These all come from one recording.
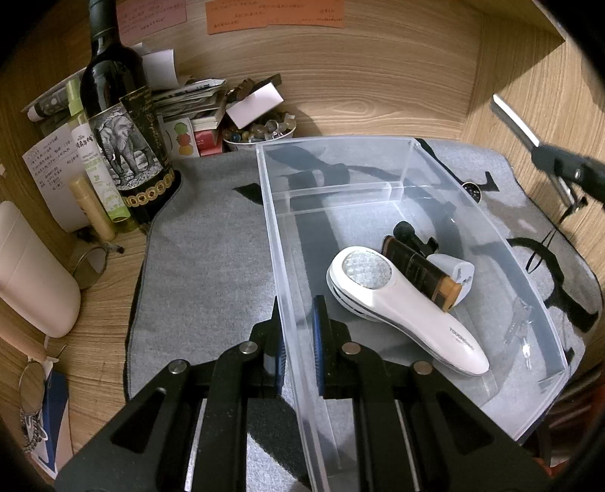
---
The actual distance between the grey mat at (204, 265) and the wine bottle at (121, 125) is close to 6 inches.
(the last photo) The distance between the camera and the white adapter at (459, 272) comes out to 5 inches.
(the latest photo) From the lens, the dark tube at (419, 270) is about 6 inches away.
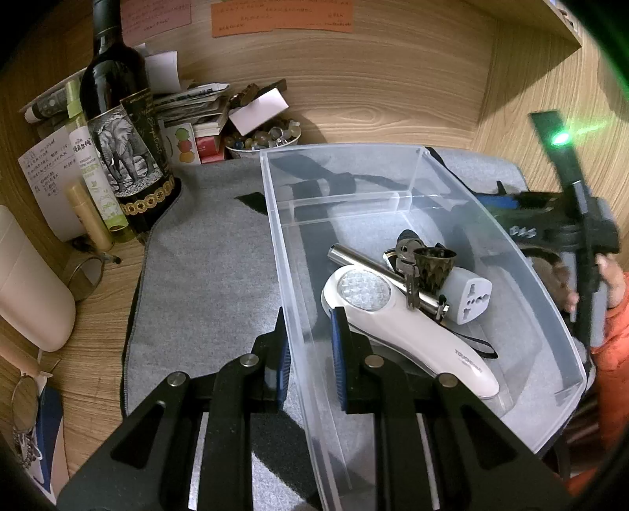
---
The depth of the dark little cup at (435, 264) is 6 inches.
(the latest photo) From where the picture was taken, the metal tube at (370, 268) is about 6 inches away.
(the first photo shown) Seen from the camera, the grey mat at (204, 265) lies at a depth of 8 inches.
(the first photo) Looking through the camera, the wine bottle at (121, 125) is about 5 inches away.
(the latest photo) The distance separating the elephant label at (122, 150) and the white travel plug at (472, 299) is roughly 12 inches.
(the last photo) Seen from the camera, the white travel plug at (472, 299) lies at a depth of 6 inches.
